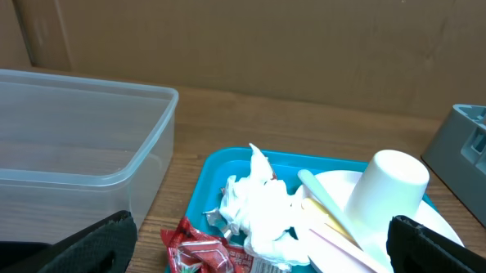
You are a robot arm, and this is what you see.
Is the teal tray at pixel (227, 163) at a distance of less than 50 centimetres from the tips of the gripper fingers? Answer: yep
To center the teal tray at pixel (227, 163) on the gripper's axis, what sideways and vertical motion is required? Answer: left: 5.0 centimetres, then down: 13.8 centimetres
